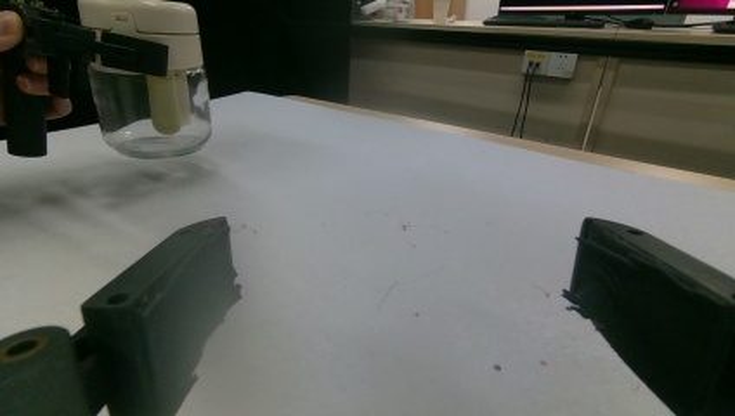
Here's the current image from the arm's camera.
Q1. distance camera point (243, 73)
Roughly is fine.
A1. 1.08 metres.

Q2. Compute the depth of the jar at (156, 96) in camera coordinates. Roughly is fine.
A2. 0.29 metres.

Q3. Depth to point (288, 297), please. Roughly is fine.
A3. 0.21 metres.

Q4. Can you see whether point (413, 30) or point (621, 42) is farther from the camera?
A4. Point (413, 30).

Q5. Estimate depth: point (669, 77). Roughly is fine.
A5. 1.15 metres.

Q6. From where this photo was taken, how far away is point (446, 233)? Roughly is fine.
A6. 0.27 metres.

